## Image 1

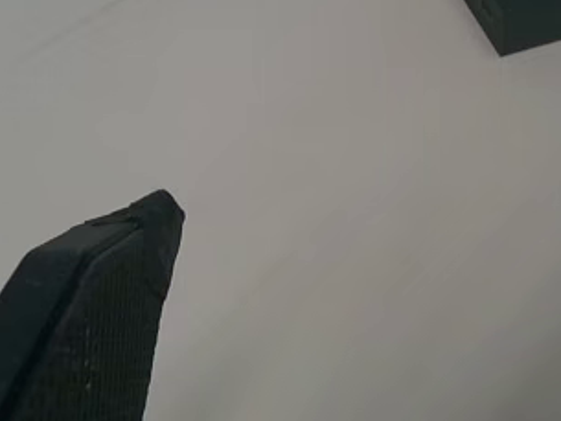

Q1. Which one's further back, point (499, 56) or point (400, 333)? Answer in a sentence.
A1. Seen from the camera, of point (499, 56) and point (400, 333) the further one is point (499, 56).

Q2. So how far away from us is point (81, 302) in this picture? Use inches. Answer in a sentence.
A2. Seen from the camera, point (81, 302) lies at a depth of 2.9 inches.

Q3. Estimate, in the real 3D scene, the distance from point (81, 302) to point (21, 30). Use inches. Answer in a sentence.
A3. The straight-line distance between point (81, 302) and point (21, 30) is 8.8 inches.

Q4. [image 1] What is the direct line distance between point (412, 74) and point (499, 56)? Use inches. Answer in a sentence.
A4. A string stretched from point (412, 74) to point (499, 56) would measure 1.1 inches.

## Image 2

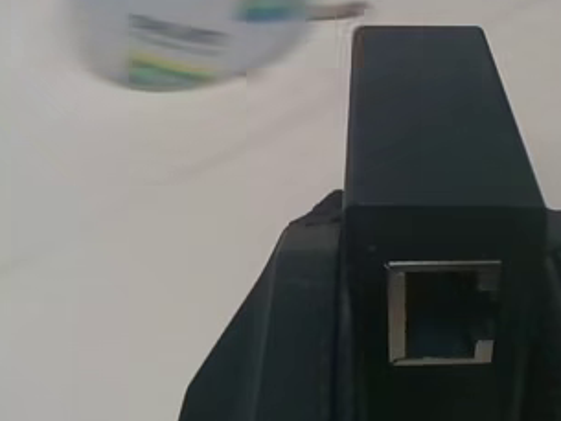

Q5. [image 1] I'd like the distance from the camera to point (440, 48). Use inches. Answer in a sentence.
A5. The picture puts point (440, 48) at a depth of 9.1 inches.

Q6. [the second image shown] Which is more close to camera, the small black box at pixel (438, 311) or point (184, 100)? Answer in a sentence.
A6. From the camera's viewpoint, the closer of the small black box at pixel (438, 311) and point (184, 100) is the small black box at pixel (438, 311).

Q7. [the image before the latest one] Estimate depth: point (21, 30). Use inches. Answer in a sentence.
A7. Looking through the camera, point (21, 30) is about 10.7 inches away.

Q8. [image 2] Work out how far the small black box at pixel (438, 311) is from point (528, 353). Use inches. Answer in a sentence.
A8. The straight-line distance between the small black box at pixel (438, 311) and point (528, 353) is 0.4 inches.

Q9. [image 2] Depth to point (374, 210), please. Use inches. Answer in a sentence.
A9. The estimated depth of point (374, 210) from the camera is 2.7 inches.

